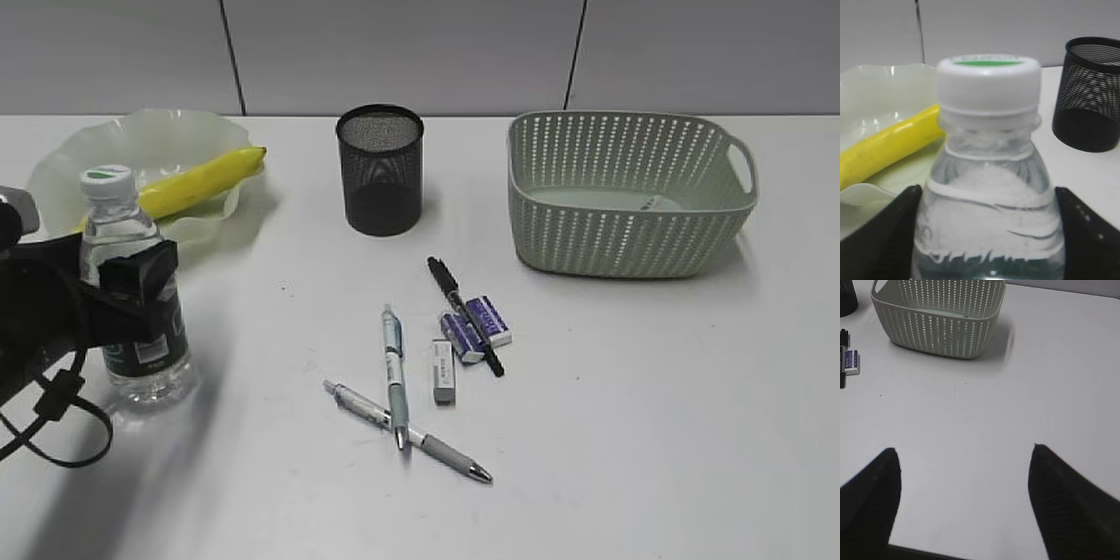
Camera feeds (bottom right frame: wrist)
The sideways and vertical offset from the gripper's axis to the basket seen at (939, 315) is 3.3cm to the left and 2.5cm up.
For the fingertips to be even with the black pen seen at (841, 356), the arm must advance 37.1cm.
The basket seen at (939, 315) is at a depth of 41.6cm.
